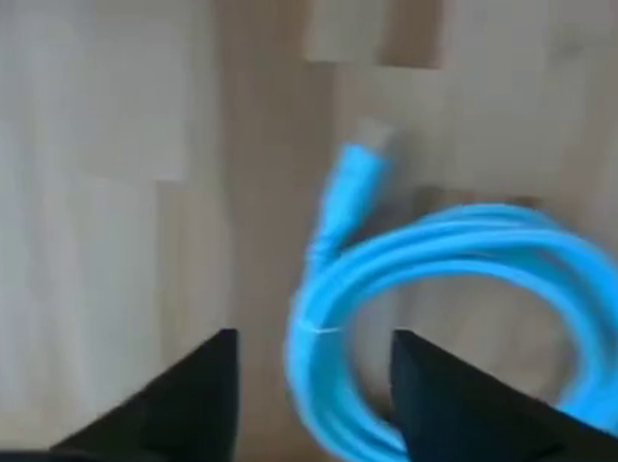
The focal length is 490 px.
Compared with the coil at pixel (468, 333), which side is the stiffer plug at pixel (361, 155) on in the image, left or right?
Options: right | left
left
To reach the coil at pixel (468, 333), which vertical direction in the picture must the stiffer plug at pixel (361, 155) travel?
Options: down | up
down
